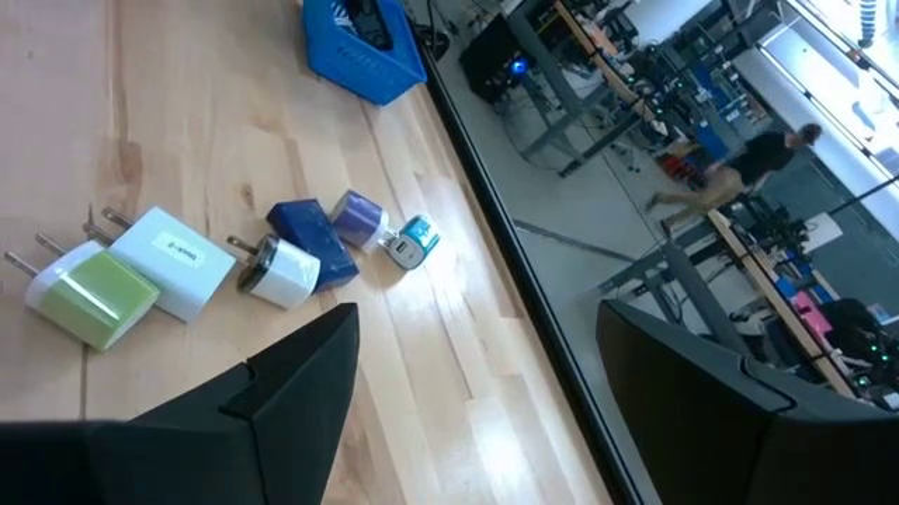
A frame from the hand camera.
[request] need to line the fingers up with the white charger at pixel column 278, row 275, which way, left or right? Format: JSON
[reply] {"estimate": "left"}
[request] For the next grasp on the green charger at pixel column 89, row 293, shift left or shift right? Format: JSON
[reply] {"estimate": "left"}
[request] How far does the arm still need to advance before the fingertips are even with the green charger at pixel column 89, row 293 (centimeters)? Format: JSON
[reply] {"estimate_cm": 6.4}
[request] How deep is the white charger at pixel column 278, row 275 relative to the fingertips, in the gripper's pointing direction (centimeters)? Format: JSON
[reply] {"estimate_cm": 12.8}
